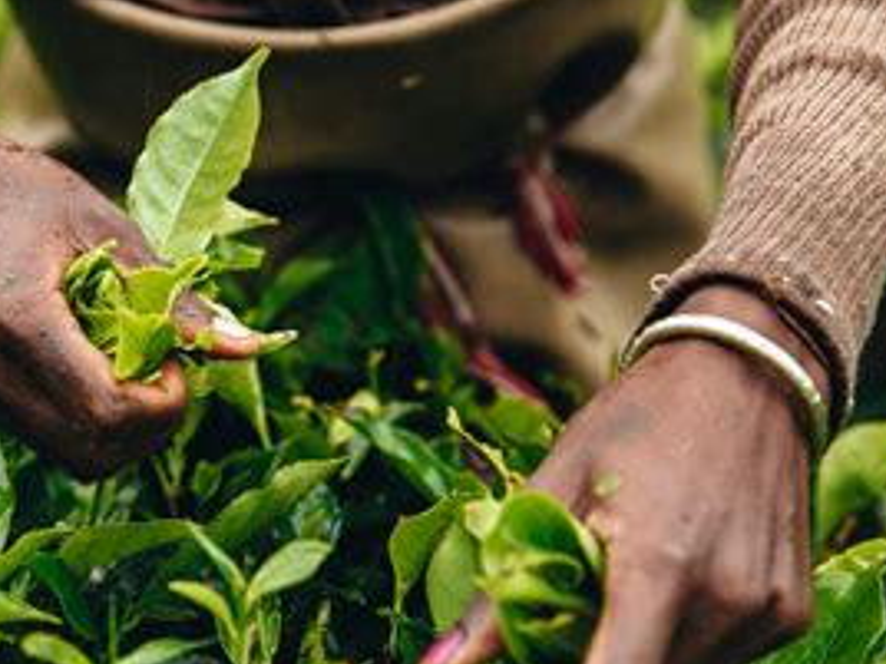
How far is the silver bracelet from me, looking through this camera? Report lengths in cm. -> 94.7 cm
Which is nearest the camera out of pixel (877, 37) and pixel (454, 298)? -> pixel (877, 37)
Pixel (616, 553) — depth? Report lengths in cm. -> 88.3 cm
What is the Euclidean distance between pixel (616, 553) and the silver bracelet @ (752, 348)? Report lengths in cm. -> 10.6 cm
Camera-to-pixel (666, 348) range? Report lengths in cm. -> 95.7 cm
